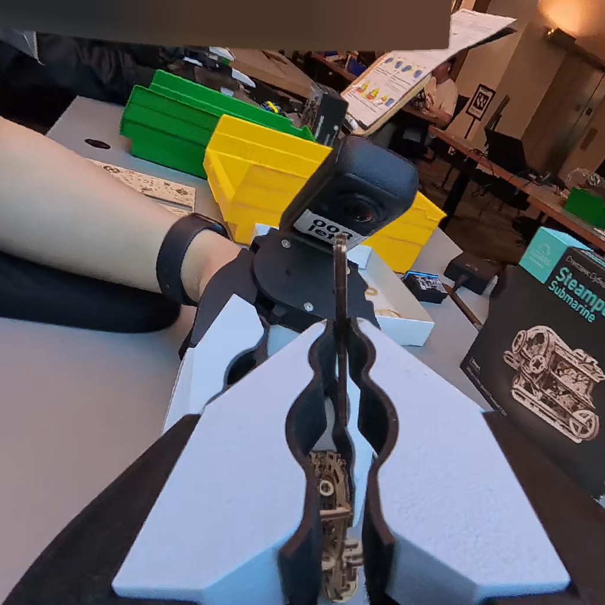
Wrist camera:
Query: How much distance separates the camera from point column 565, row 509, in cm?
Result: 6.7
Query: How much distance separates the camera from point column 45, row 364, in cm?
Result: 34.1
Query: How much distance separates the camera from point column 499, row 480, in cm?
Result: 7.4
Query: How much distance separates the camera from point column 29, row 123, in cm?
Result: 108.0
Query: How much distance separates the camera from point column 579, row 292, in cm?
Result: 38.5
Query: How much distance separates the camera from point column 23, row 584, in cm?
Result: 6.5
